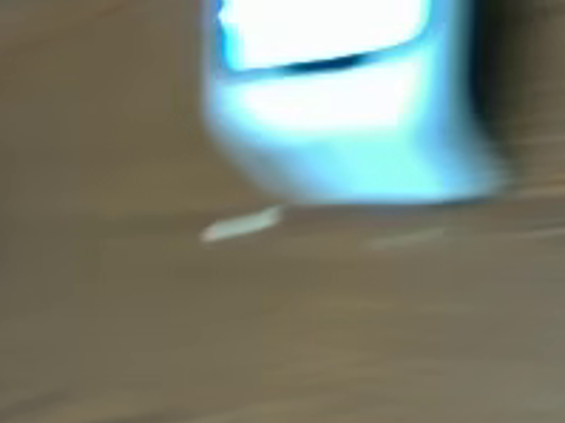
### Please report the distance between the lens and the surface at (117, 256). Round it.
42 centimeters

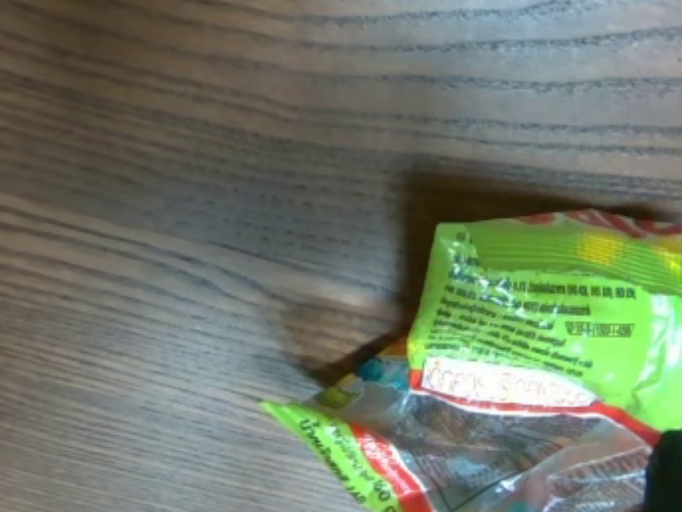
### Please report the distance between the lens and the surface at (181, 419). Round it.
24 centimeters

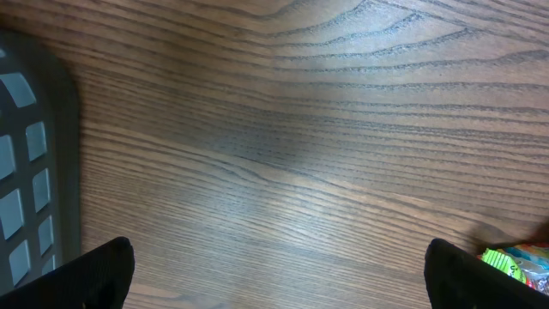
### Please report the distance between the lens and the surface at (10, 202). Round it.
15 centimeters

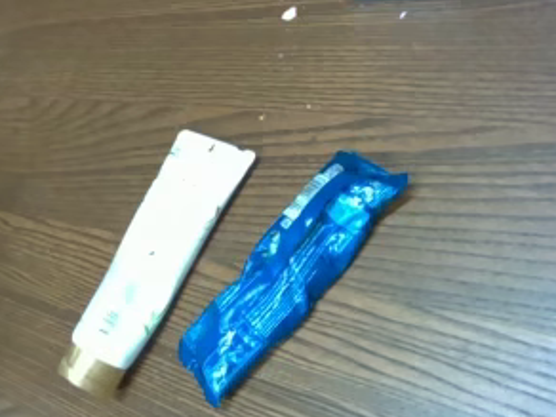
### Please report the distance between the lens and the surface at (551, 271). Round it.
37 centimeters

